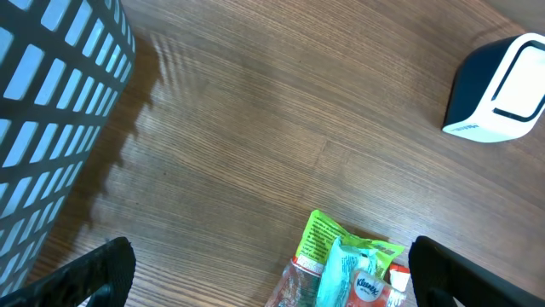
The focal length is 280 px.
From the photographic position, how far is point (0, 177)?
158 millimetres

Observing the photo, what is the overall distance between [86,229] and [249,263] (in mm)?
191

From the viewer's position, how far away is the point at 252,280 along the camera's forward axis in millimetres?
344

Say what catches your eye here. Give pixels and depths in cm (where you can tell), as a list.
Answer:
- dark mesh basket (51, 101)
- white barcode scanner (502, 89): 31.8 cm

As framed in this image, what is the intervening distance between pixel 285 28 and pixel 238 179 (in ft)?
0.64

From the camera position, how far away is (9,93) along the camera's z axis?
133mm

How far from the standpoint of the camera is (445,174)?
0.39 meters

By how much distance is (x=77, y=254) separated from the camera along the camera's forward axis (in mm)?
305

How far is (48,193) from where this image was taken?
23.8cm

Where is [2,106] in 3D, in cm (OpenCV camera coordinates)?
(-13.1, -2.3, 13.2)

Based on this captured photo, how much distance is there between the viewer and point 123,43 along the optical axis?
235mm

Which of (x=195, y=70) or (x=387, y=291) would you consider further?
(x=195, y=70)

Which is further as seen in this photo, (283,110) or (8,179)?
(283,110)

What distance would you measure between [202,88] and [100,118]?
0.11 metres

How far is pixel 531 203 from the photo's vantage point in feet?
1.40

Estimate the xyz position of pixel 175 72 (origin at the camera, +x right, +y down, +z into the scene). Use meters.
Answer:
(-0.113, -0.095, 0.317)

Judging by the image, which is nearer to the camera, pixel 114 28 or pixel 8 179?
pixel 8 179

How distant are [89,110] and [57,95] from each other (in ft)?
0.21
